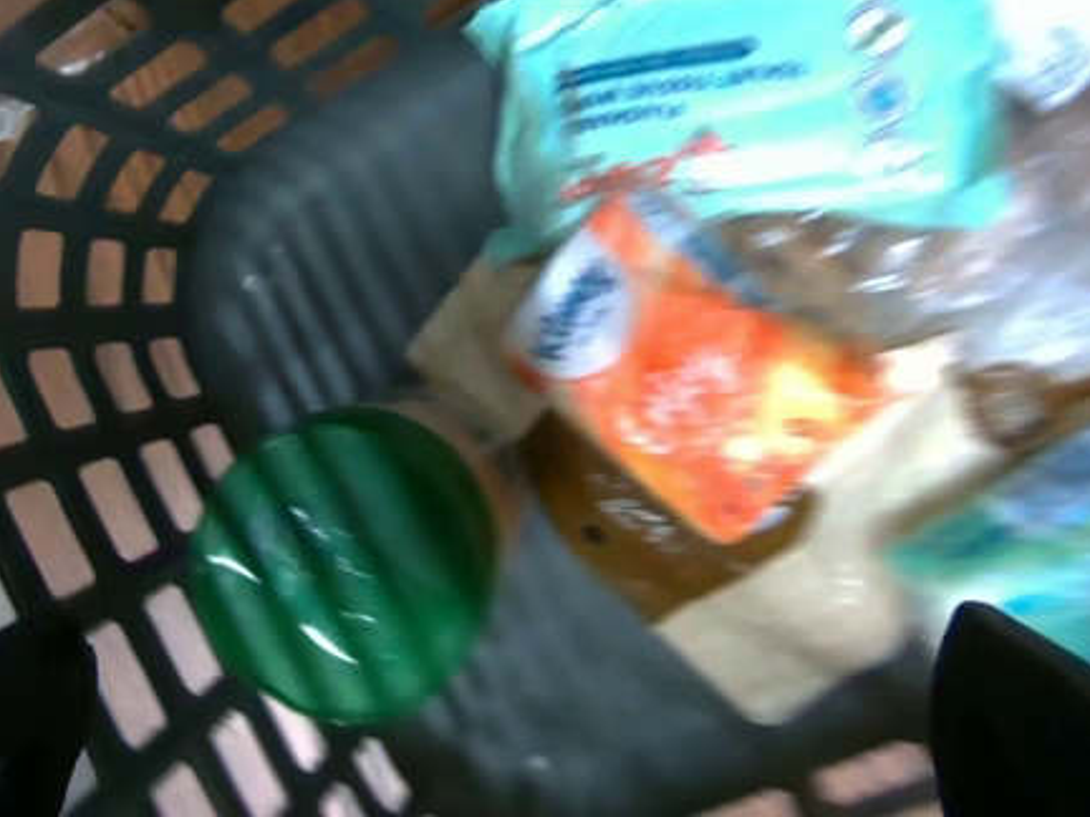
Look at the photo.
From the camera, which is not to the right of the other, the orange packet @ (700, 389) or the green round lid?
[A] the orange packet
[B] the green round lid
B
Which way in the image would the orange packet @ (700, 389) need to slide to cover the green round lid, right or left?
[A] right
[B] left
B
